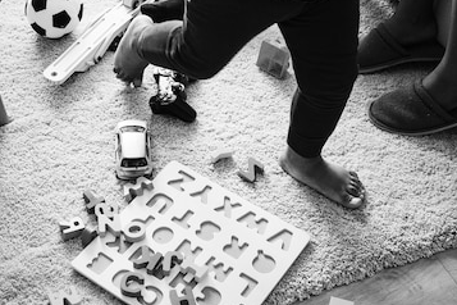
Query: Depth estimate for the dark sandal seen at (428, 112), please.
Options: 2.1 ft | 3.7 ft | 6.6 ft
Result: 6.6 ft
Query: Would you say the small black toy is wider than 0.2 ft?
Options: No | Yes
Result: Yes
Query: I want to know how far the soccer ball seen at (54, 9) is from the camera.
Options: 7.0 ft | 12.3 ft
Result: 7.0 ft
